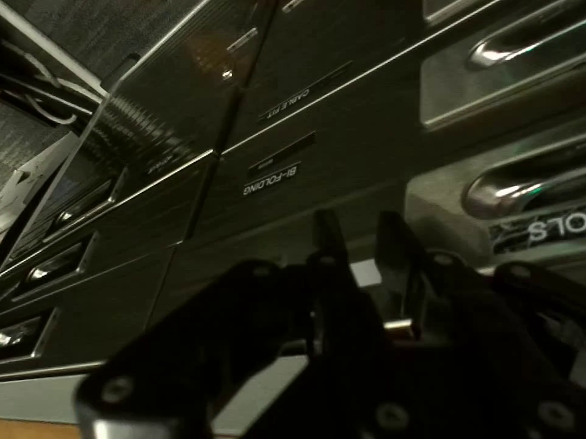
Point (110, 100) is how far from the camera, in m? 1.016 m
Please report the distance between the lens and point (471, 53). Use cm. 23.4 cm
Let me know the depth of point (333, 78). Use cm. 32.4 cm
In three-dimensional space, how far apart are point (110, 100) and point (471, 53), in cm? 95.3 cm
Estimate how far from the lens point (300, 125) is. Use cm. 31.6 cm
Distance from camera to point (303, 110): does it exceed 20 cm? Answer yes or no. yes
